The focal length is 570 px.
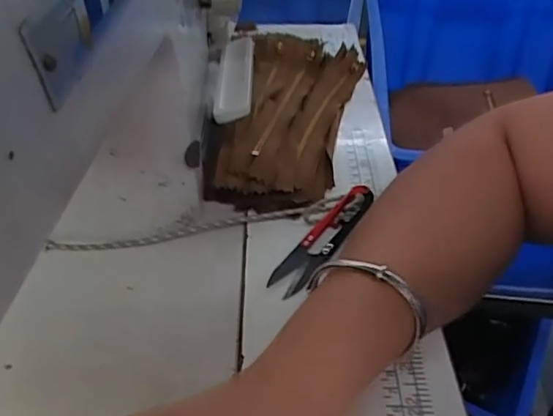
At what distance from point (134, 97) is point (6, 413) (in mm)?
170

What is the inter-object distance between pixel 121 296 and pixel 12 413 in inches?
3.26

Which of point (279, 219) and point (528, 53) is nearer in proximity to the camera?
point (279, 219)

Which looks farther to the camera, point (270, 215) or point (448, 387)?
point (270, 215)

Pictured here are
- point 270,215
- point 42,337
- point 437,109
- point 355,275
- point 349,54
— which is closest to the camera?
point 355,275

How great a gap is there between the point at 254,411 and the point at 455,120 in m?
0.753

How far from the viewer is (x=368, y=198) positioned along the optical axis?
1.265ft

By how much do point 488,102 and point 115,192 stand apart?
0.680 m

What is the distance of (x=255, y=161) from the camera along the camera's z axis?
38.2 centimetres

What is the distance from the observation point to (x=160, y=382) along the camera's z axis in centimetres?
29.1

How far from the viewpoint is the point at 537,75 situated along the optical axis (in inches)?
36.41

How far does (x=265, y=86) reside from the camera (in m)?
0.477

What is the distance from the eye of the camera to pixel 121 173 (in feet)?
1.097

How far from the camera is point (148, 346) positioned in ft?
1.003

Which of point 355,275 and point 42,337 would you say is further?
point 42,337

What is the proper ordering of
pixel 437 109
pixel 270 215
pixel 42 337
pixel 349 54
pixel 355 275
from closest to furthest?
pixel 355 275 < pixel 42 337 < pixel 270 215 < pixel 349 54 < pixel 437 109

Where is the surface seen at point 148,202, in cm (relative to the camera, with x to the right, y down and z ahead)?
(-7.9, -0.3, 35.1)

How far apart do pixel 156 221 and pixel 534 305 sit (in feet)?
1.668

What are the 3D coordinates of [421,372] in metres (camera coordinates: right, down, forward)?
(0.075, 0.085, 0.295)

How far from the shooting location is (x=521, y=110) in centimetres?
34.3

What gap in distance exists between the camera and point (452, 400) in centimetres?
28.7

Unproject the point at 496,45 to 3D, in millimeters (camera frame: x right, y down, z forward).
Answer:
(356, -264, 926)

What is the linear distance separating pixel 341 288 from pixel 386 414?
6.8cm
